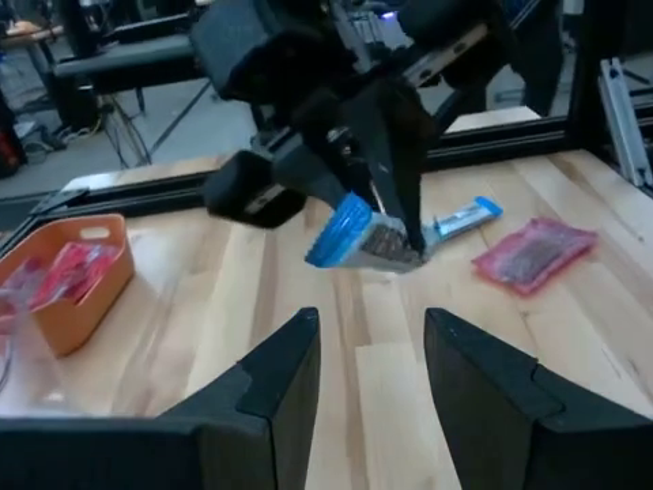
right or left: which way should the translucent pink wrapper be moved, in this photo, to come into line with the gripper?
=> Left.
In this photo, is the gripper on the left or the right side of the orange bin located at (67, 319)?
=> Right.
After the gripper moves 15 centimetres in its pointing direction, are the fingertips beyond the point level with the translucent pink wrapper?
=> No.
